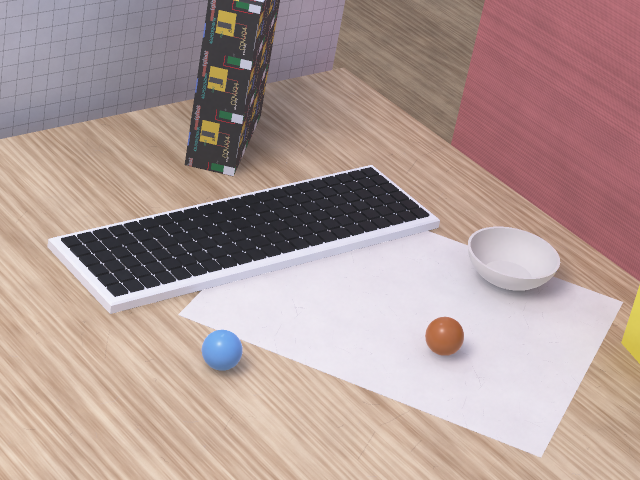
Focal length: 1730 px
what is distance between the keyboard at <239, 237> and the ball at <222, 350>
(in metres)

0.23 metres

I want the one farther from the camera, the bowl at <512, 258> or the ball at <222, 350>.

the bowl

Seen from the camera, which is farther off, point <550, 220> or point <252, 405>?

point <550, 220>

Point <552, 122> and the keyboard at <239, 237>: which is further from the camera?

point <552, 122>

What's the spatial distance between point <552, 122> and the bowl at <512, 258>? (in metres)

0.48 metres

So how far away from us is point <346, 50> in this picture? (in metres)

3.97 metres

